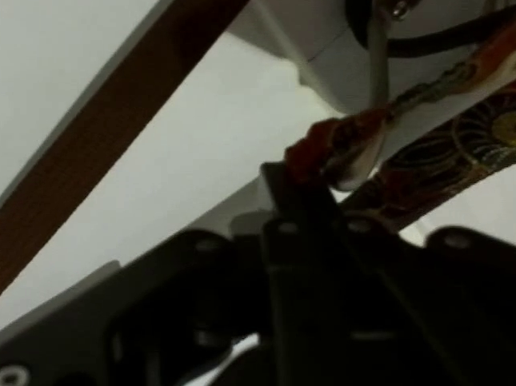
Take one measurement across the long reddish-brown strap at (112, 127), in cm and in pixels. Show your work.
Actual span ≈ 2.1 cm
Edges: (80, 101), (131, 143)
Apparent span = √((131 - 80)² + (143 - 101)²) = 66 px
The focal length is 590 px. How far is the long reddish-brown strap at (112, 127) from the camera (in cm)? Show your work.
Distance = focal length · actual span / apparent span = 590 · 2.1 / 66 = 18.8 cm
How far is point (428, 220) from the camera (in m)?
0.26
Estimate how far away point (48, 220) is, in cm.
18.8
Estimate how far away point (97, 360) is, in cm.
8.9
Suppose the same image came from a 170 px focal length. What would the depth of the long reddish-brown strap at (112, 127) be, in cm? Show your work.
Distance = focal length · actual span / apparent span = 170 · 2.1 / 66 = 5.4 cm
